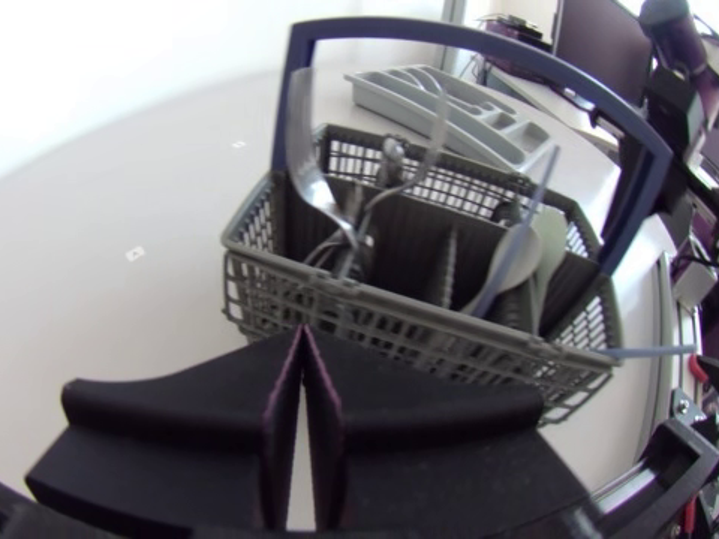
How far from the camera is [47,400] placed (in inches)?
6.39

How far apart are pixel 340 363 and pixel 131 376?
21.3 cm

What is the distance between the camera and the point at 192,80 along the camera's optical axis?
0.553m

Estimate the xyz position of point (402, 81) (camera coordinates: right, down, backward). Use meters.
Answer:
(0.092, -0.347, -0.566)

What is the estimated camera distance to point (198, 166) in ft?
1.267

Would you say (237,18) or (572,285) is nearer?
(572,285)

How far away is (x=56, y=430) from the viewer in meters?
0.151

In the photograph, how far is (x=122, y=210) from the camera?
12.31 inches

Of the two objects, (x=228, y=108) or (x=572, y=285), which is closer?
(x=572, y=285)

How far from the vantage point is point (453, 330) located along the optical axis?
16.9 centimetres

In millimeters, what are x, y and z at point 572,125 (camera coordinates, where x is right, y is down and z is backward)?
(687, -420, -837)

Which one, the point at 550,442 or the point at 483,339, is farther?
the point at 550,442

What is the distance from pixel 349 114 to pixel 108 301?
1.585ft

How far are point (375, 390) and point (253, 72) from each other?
0.810 m

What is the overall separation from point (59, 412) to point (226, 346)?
14.9 centimetres

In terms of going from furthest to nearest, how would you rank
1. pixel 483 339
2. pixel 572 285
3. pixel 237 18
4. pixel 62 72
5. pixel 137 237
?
pixel 237 18 → pixel 62 72 → pixel 137 237 → pixel 572 285 → pixel 483 339

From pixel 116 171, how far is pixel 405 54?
1.125 meters

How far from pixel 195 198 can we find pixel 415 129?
368 millimetres

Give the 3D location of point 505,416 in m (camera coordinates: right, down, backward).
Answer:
(0.022, 0.021, -0.043)

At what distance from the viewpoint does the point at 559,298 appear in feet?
0.834

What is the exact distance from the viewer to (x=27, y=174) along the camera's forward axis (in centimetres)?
33.2

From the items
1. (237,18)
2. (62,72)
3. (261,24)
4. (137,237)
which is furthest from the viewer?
(261,24)

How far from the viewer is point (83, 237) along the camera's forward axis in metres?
0.275
